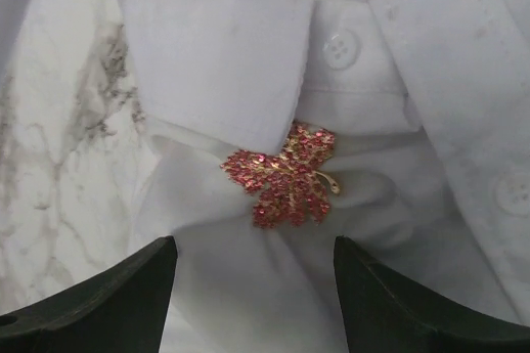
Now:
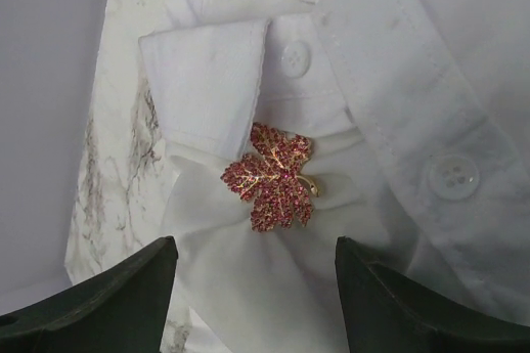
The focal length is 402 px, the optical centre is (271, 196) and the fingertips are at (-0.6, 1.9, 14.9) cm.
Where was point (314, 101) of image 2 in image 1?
[355, 98]
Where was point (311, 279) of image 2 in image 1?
[316, 279]
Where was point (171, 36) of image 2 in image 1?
out of view
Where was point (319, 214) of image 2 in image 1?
[331, 212]
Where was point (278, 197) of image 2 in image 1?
[289, 193]
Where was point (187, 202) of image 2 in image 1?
[173, 190]
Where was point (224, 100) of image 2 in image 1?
[249, 83]
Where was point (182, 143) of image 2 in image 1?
[178, 124]
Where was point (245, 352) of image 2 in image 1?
out of view
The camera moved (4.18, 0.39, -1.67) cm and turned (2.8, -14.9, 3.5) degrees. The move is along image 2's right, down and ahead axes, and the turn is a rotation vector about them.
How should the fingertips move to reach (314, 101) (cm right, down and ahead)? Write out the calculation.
Same point in image 1: (355, 98)
Lens distortion: small
Corrected for the turn = (355, 98) rotated by (-2.8, 14.9, -3.5) degrees = (465, 102)
Disparity in x = 465 - 314 = 151 px
Pixels from centre = 465 - 271 = 194 px
Depth = (focal length · move right - pixels from centre · move ahead) / disparity = (402 · 4.18 - 194 · (-1.67)) / 151 = (1680.36 - (-323.98)) / 151 = 2004.34 / 151 = 13.3 cm
Right of the camera = (x - centre x) · depth / focal length = (314 - 271) · 13.3 / 402 = 1.4 cm
Down from the camera = (y - centre y) · depth / focal length = (101 - 196) · 13.3 / 402 = -3.1 cm
Offset = (right, down, depth) - fingertips = (1.4, -3.1, 13.3) - (-0.6, 1.9, 14.9) = (2.0, -5.0, -1.6) cm
Between the fingers? no
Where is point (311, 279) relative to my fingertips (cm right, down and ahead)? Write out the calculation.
Same point in image 1: (316, 279)
Lens distortion: small
Corrected for the turn = (316, 279) rotated by (-2.8, 14.9, -3.5) degrees = (435, 300)
Disparity in x = 435 - 311 = 124 px
Pixels from centre = 435 - 271 = 164 px
Depth = (focal length · move right - pixels from centre · move ahead) / disparity = (402 · 4.18 - 164 · (-1.67)) / 124 = (1680.36 - (-273.88)) / 124 = 1954.24 / 124 = 15.8 cm
Right of the camera = (x - centre x) · depth / focal length = (311 - 271) · 15.8 / 402 = 1.6 cm
Down from the camera = (y - centre y) · depth / focal length = (279 - 196) · 15.8 / 402 = 3.3 cm
Offset = (right, down, depth) - fingertips = (1.6, 3.3, 15.8) - (-0.6, 1.9, 14.9) = (2.2, 1.4, 0.9) cm
Between the fingers? maybe
